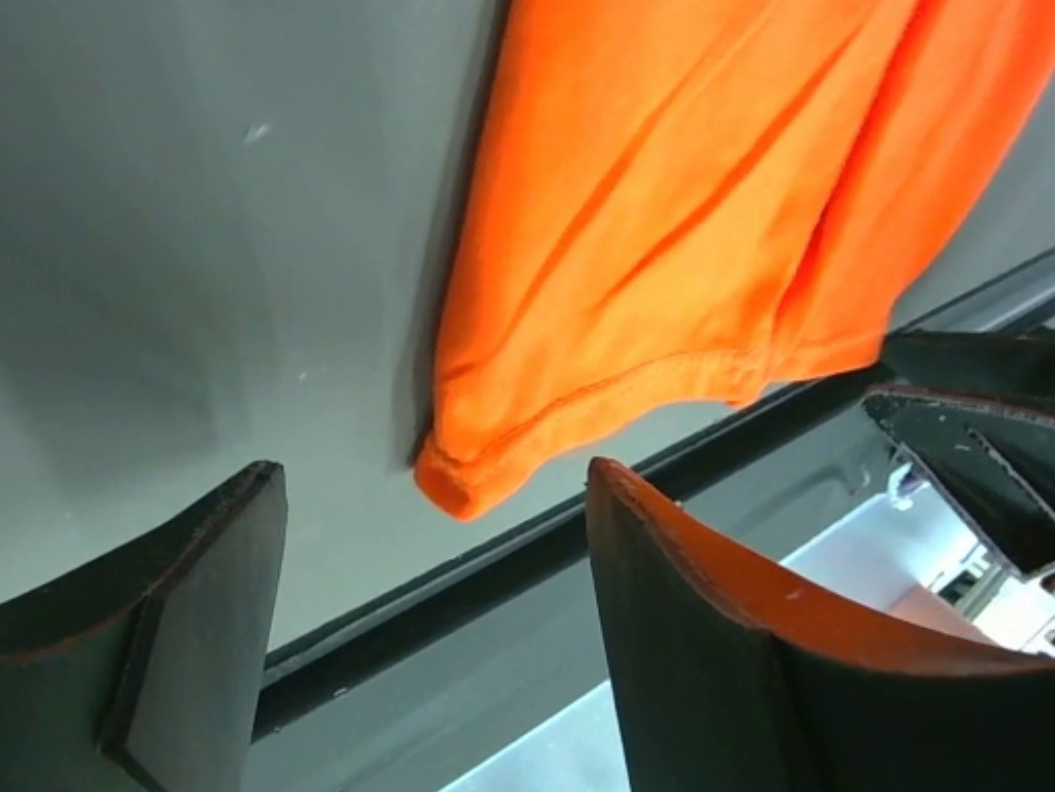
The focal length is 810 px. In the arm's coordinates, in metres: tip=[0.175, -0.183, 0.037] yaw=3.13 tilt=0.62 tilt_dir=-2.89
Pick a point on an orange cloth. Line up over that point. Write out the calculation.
Orange cloth: pixel (768, 83)
Where the gripper would land: (352, 388)
Error right in the picture ≈ 0.104 m
Error up in the picture ≈ 0.044 m
Picture right, in the arm's axes = (cos(yaw), sin(yaw)) = (cos(3.13), sin(3.13)) = (-1.000, 0.012)
Picture up, in the arm's axes = (-sin(yaw), cos(yaw)) = (-0.012, -1.000)
Move = error right × picture right + error up × picture up = 0.104 × (-1.000, 0.012) + 0.044 × (-0.012, -1.000) = (-0.105, -0.043) m
Goal = tip + move = (0.175, -0.183) + (-0.105, -0.043) = (0.070, -0.226) m
Distance to move = √((-0.105)² + (-0.043)²) = 0.113 m
Already lined up (within 0.02 m)? 0.113 ≥ 0.02, so no
